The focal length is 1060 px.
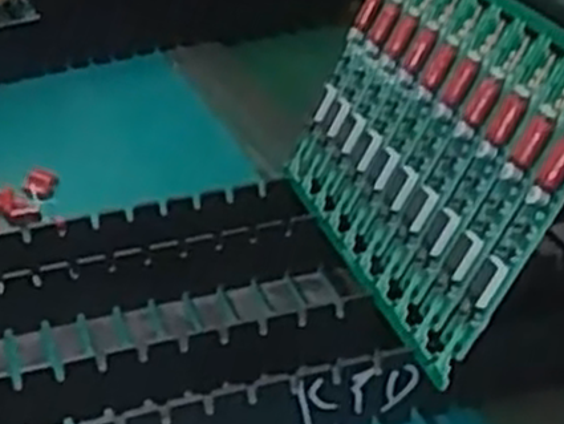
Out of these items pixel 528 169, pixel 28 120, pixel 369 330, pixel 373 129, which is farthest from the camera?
pixel 28 120

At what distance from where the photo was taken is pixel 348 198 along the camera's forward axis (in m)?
0.451

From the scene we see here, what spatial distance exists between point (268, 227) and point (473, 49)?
0.116 meters

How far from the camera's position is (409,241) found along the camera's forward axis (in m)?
0.405

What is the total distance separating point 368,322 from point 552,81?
0.111 m

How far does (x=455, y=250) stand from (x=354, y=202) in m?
0.074

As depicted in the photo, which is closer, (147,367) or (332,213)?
(147,367)

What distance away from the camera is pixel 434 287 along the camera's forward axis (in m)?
0.386

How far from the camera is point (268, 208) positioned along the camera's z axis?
1.554 ft

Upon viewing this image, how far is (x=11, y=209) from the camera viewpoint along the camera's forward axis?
20.84 inches

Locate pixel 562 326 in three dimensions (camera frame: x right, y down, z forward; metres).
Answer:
(0.104, 0.042, 0.408)

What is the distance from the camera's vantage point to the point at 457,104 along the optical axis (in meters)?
0.400

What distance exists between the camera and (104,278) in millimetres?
444

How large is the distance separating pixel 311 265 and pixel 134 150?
203mm

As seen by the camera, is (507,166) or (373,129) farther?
(373,129)

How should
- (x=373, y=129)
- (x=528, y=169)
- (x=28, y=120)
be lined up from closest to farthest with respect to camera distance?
(x=528, y=169) < (x=373, y=129) < (x=28, y=120)

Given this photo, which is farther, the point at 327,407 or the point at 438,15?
the point at 438,15

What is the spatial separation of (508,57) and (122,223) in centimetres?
18.6

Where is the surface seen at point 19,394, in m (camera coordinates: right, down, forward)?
(-0.095, 0.066, 0.382)

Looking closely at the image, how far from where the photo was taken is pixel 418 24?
1.426 ft

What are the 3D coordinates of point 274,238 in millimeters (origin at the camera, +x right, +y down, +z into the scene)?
(-4, 11, 462)

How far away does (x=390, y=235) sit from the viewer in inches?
16.37
